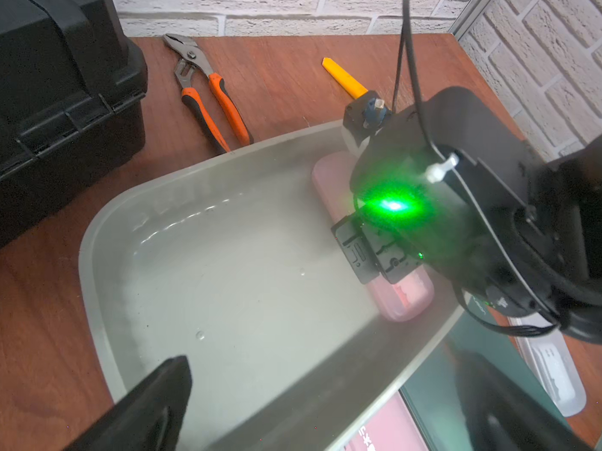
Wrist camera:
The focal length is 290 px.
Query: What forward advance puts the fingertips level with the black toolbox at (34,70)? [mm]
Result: 131 millimeters.
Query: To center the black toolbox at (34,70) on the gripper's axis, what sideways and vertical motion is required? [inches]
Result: Left 7.1 inches, up 3.0 inches.
